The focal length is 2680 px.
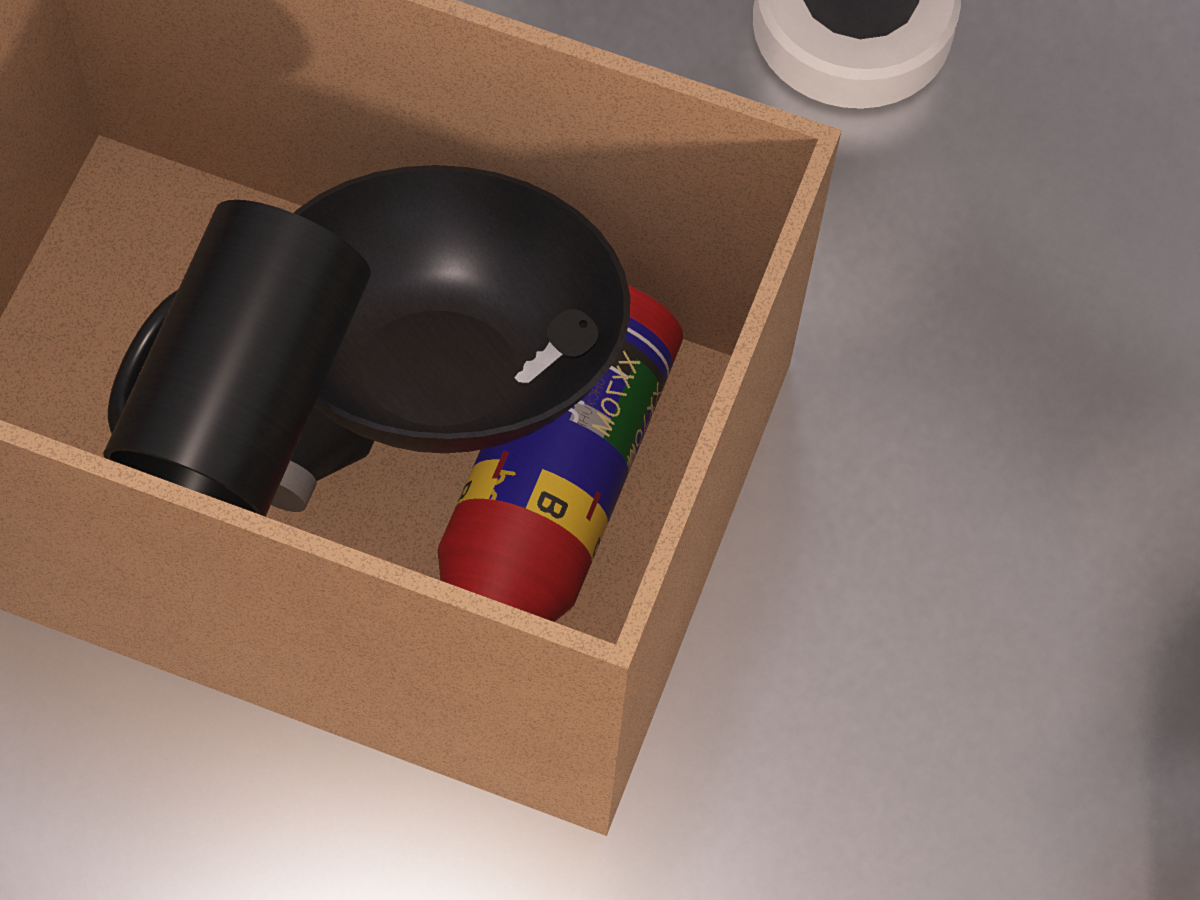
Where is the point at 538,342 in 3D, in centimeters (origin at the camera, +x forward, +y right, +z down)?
(122.4, -2.8, -4.9)

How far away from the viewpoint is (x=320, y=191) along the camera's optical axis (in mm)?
1336

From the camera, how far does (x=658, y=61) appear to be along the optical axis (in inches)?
55.30

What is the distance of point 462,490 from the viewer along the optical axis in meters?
1.249

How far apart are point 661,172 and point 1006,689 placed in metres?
0.295

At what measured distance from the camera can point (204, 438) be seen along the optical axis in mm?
1061

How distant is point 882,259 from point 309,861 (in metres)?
0.420

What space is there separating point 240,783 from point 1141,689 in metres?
0.424

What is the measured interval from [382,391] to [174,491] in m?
0.170

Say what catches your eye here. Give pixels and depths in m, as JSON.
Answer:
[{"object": "key", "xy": [562, 343], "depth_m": 1.191}]

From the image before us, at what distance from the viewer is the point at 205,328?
107.6 cm

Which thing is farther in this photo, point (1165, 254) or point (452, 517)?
point (1165, 254)

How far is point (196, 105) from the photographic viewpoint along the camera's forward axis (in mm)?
1305

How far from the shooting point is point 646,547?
4.215ft

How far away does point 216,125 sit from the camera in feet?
4.316

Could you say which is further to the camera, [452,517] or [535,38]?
[452,517]

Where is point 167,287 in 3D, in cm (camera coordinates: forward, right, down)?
(133.5, -21.5, -8.1)
